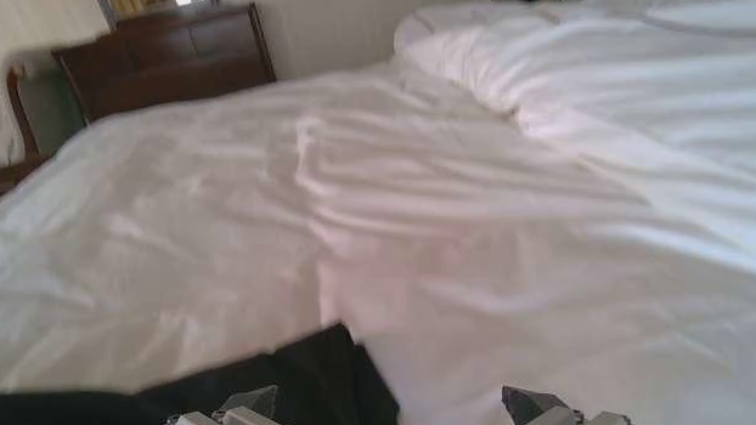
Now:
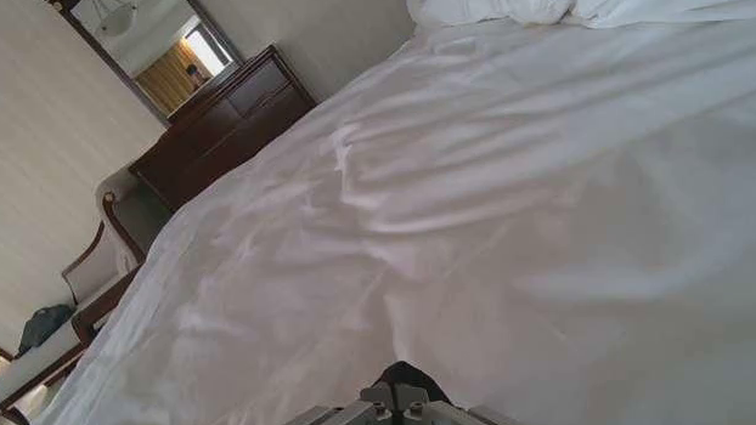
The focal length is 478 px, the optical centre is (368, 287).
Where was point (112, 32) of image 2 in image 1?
out of view
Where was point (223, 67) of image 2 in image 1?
out of view
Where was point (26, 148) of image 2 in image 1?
out of view
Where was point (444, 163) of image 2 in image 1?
[390, 184]
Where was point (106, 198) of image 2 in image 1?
[14, 70]
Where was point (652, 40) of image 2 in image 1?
[553, 161]
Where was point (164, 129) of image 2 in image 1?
[108, 29]
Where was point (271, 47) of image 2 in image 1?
[252, 3]
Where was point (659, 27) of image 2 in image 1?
[560, 154]
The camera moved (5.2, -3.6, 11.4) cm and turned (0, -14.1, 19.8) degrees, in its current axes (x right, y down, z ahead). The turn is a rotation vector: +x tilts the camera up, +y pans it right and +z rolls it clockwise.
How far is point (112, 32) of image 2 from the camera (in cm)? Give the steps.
Same point in image 1: out of view, so can't triangulate
Depth ≈ 293.7 cm
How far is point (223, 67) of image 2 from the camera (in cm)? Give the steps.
Same point in image 1: out of view, so can't triangulate
Depth ≈ 310.2 cm
